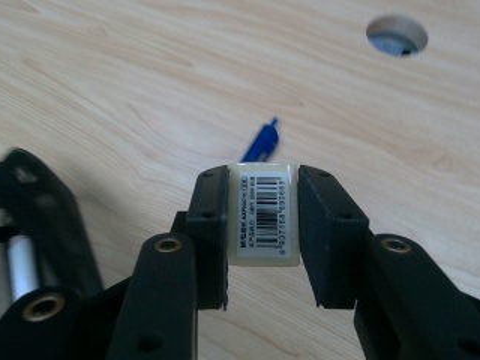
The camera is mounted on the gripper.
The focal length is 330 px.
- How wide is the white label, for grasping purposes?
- about 16mm
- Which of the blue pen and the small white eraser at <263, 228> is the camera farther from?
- the blue pen
